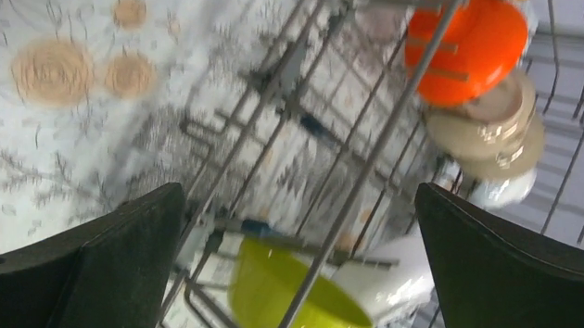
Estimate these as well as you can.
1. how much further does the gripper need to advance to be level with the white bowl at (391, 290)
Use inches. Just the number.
1.6
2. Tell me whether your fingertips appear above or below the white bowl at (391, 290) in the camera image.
above
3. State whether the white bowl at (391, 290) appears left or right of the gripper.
right
